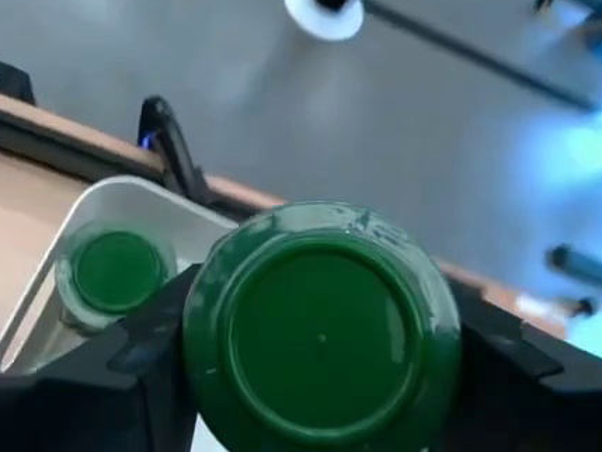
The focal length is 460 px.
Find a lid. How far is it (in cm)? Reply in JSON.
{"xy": [118, 267], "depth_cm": 17.5}
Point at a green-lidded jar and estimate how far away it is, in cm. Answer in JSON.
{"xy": [322, 323], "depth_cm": 7.0}
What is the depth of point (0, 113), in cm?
27.3
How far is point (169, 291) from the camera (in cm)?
8.6
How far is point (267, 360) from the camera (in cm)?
6.9
